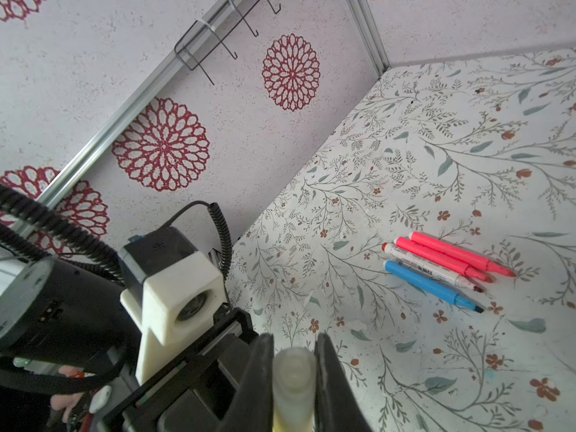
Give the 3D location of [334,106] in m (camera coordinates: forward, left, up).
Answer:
(0.724, -0.143, 0.313)

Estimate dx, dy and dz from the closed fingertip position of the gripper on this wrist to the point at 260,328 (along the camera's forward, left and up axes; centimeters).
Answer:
(35.6, 5.2, -14.5)

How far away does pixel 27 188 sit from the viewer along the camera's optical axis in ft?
1.686

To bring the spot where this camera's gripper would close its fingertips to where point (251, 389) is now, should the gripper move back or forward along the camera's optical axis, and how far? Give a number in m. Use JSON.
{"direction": "back", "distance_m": 0.028}

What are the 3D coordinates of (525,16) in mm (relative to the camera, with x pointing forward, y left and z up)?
(401, -418, 328)

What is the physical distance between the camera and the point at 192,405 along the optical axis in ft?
0.444

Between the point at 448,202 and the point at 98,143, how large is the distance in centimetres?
66.8

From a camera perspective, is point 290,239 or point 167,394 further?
point 290,239

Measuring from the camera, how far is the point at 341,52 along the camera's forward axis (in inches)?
26.47

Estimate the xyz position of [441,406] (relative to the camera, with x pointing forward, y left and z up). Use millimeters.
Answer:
(244, -156, -180)

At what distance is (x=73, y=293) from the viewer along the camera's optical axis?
0.549ft

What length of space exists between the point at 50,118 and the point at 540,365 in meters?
0.810

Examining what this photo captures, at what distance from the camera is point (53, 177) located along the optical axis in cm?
52.5

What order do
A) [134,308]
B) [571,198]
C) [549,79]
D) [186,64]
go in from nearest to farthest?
[134,308] < [571,198] < [549,79] < [186,64]

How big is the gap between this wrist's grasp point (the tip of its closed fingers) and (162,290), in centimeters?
6.2

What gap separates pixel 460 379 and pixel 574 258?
16.4 centimetres

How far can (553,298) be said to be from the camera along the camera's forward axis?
0.232m

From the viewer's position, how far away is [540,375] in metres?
0.213

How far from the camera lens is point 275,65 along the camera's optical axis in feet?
2.021

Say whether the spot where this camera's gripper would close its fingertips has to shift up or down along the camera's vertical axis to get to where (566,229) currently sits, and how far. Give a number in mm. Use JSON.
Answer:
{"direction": "up", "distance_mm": 35}

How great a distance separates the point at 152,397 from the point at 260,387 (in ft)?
0.365

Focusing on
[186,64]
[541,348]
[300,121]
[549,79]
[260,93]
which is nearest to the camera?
[541,348]

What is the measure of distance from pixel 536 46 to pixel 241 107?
1.977 feet

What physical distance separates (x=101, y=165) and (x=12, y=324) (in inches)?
20.06

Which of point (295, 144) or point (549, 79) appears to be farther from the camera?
point (295, 144)

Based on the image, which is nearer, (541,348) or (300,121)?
(541,348)

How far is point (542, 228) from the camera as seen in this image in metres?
0.265
